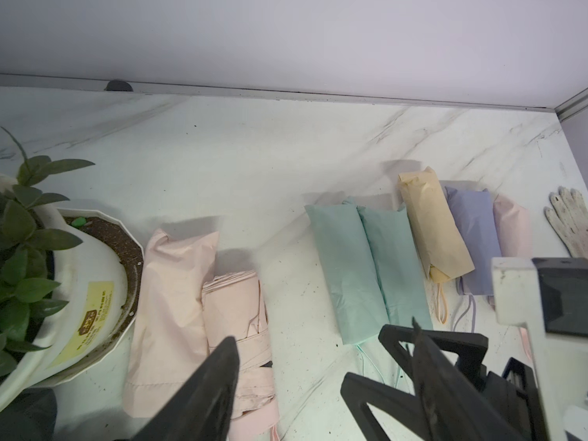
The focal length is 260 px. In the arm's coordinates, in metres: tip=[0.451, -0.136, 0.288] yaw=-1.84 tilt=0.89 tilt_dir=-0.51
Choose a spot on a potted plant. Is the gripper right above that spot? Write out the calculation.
Potted plant: at (42, 278)
Going straight down, the gripper lands at: (271, 327)
Error right in the image ≈ -0.141 m
Error up in the image ≈ 0.030 m
Image right, in the arm's axes = (cos(yaw), sin(yaw)) = (cos(-1.84), sin(-1.84)) = (-0.266, -0.964)
Image up, in the arm's axes = (-sin(yaw), cos(yaw)) = (0.964, -0.266)
Move = error right × image right + error up × image up = -0.141 × (-0.266, -0.964) + 0.030 × (0.964, -0.266) = (0.066, 0.128) m
New position = tip + move = (0.451, -0.136) + (0.066, 0.128) = (0.517, -0.008) m
Distance to move = √(0.066² + 0.128²) = 0.144 m
Lined up (within 0.02 m)? 0.144 ≥ 0.02, so no
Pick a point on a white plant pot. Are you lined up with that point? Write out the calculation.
White plant pot: at (89, 271)
Going straight down, the gripper lands at: (271, 327)
Error right in the image ≈ -0.159 m
Error up in the image ≈ 0.044 m
Image right, in the arm's axes = (cos(yaw), sin(yaw)) = (cos(-1.84), sin(-1.84)) = (-0.266, -0.964)
Image up, in the arm's axes = (-sin(yaw), cos(yaw)) = (0.964, -0.266)
Move = error right × image right + error up × image up = -0.159 × (-0.266, -0.964) + 0.044 × (0.964, -0.266) = (0.085, 0.142) m
New position = tip + move = (0.451, -0.136) + (0.085, 0.142) = (0.536, 0.006) m
Distance to move = √(0.085² + 0.142²) = 0.165 m
Lined up (within 0.02 m)? 0.165 ≥ 0.02, so no
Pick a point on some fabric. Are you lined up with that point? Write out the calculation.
Fabric: at (385, 224)
Going straight down, the gripper lands at: (271, 327)
Error right in the image ≈ 0.143 m
Error up in the image ≈ 0.124 m
Image right, in the arm's axes = (cos(yaw), sin(yaw)) = (cos(-1.84), sin(-1.84)) = (-0.266, -0.964)
Image up, in the arm's axes = (-sin(yaw), cos(yaw)) = (0.964, -0.266)
Move = error right × image right + error up × image up = 0.143 × (-0.266, -0.964) + 0.124 × (0.964, -0.266) = (0.081, -0.171) m
New position = tip + move = (0.451, -0.136) + (0.081, -0.171) = (0.532, -0.307) m
Distance to move = √(0.081² + (-0.171)²) = 0.189 m
Lined up (within 0.02 m)? 0.189 ≥ 0.02, so no
